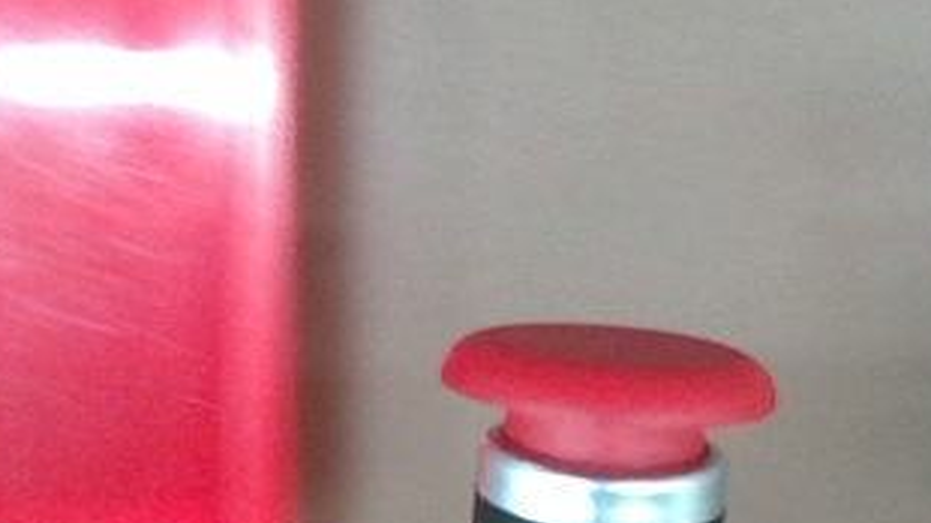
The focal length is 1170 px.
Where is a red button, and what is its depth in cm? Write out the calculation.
Pixel: (605, 401)
Endpoints: (482, 401), (773, 401)
Span in pixels = 773 - 482 = 291 px
Actual span ≈ 3.2 cm
Distance = focal length × actual span / span in pixels = 1170 × 3.2 / 291 = 12.9 cm
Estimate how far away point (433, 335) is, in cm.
36.2
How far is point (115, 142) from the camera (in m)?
0.35
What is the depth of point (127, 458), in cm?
36.9
